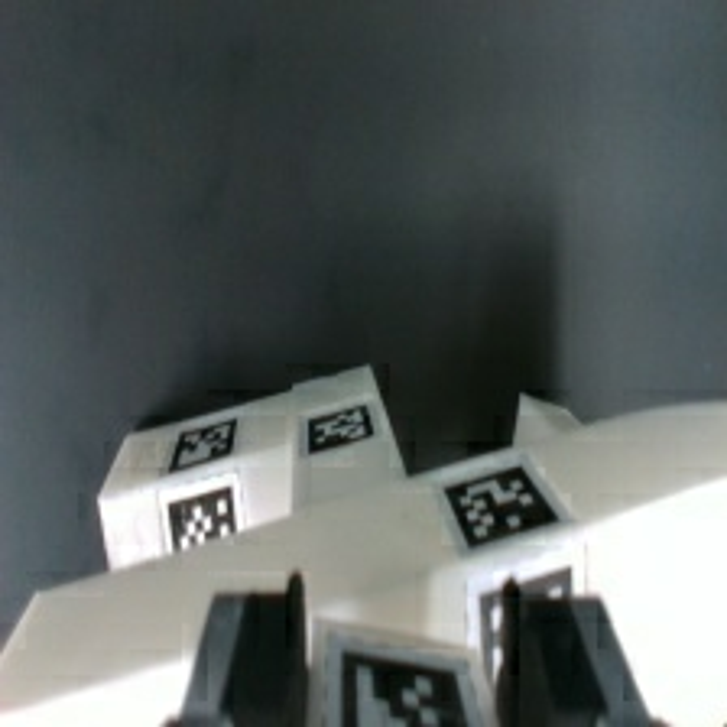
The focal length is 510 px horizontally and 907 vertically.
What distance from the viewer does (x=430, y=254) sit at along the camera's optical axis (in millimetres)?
195

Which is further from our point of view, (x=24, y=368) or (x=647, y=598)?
(x=24, y=368)

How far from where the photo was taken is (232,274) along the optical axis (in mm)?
186

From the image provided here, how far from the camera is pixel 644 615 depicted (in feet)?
0.38

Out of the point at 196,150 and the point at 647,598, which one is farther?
the point at 196,150

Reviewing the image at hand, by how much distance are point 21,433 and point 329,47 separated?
5.27 inches

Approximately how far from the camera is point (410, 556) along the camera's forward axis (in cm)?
10.9

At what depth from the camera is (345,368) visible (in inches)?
7.73

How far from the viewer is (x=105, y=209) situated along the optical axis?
0.18 m

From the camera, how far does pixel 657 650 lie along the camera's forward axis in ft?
0.39

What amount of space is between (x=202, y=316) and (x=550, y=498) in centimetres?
12.6

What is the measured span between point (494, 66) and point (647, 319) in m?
0.09

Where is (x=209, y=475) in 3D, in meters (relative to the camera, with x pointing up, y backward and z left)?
(-0.019, -0.148, 0.046)

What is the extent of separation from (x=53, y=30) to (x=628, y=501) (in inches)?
7.38

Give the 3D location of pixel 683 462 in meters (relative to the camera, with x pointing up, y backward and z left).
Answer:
(-0.014, -0.125, -0.077)

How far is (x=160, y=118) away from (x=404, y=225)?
0.09 meters

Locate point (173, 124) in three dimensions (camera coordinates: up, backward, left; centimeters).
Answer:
(4.5, -17.7, 6.7)

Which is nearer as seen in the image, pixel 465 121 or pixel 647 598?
pixel 647 598

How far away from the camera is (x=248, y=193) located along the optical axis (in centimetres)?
18.3

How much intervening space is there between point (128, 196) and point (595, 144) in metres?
0.17

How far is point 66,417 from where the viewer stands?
7.25 inches
